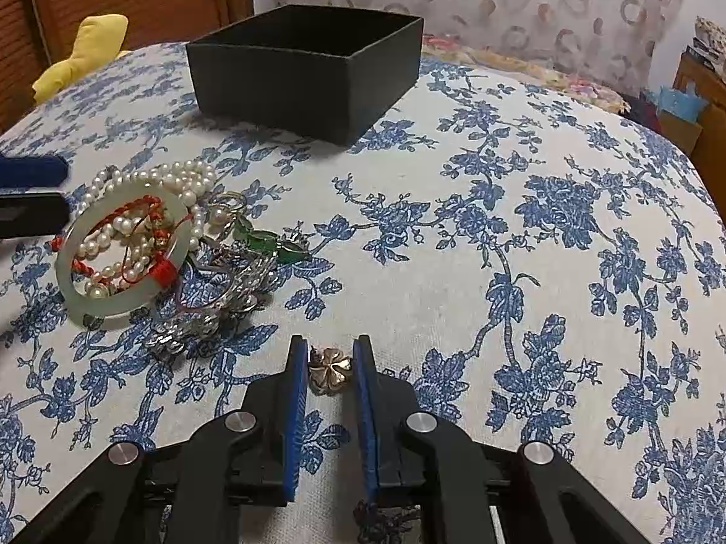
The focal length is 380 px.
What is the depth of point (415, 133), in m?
0.231
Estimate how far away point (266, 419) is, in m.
0.082
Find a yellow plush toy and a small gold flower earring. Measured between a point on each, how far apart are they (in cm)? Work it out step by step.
Yellow plush toy: pixel (85, 52), depth: about 53.1 cm
Small gold flower earring: pixel (327, 368), depth: about 12.4 cm
Difference across the image: about 62.2 cm
Depth difference = 53.1 - 12.4 = 40.7 cm
Distance = sqrt(difference across the image^2 + depth difference^2) = sqrt(62.2^2 + 40.7^2) = 74.3 cm
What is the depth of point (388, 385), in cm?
9.5
